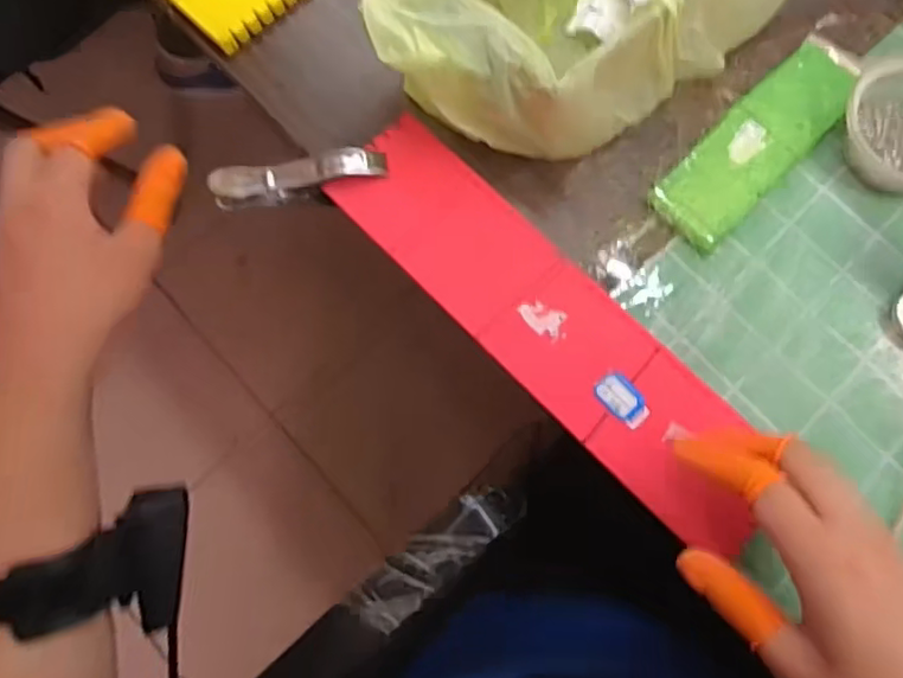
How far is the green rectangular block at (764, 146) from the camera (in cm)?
51.6
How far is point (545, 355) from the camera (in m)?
0.462
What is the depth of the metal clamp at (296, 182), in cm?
49.8
